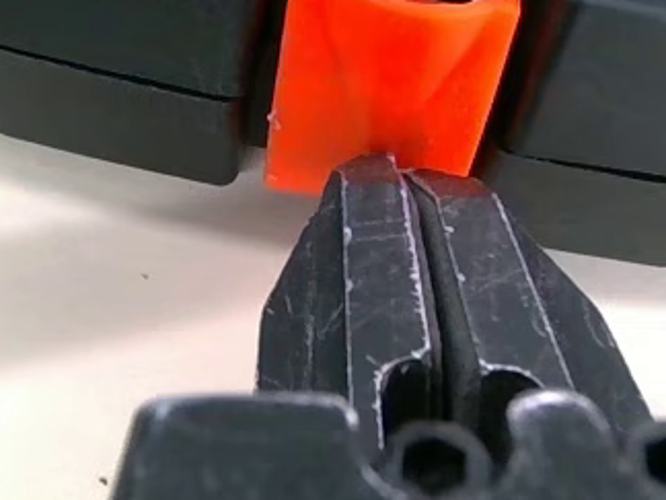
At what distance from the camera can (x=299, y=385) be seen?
0.062 meters

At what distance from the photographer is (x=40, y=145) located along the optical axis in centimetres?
13.2

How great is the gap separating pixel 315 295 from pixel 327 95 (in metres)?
0.029

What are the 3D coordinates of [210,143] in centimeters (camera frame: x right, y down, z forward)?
(-1.8, -1.6, 11.8)

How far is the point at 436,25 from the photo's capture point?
0.080 meters

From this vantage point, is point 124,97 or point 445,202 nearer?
point 445,202

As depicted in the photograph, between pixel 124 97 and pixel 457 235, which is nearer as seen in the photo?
pixel 457 235

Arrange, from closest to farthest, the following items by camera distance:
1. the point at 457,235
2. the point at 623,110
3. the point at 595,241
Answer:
the point at 457,235
the point at 623,110
the point at 595,241

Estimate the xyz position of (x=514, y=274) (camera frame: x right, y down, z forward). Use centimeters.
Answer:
(1.6, 0.2, 6.9)

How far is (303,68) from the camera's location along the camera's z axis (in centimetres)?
9.0

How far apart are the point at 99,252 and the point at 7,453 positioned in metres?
0.031

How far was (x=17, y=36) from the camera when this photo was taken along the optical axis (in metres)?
0.102

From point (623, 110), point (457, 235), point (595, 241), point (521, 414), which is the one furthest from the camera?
point (595, 241)

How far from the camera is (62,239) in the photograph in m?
0.125

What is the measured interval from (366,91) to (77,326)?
58mm

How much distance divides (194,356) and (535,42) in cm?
6.4

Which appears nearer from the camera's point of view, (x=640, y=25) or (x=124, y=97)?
(x=640, y=25)

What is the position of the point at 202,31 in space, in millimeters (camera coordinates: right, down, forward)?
(-16, -27, 96)

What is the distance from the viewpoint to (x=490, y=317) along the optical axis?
0.064 metres

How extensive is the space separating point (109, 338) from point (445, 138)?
0.058m

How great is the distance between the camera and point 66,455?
11.0cm

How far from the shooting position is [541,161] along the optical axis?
0.106 meters

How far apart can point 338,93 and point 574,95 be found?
0.095 feet
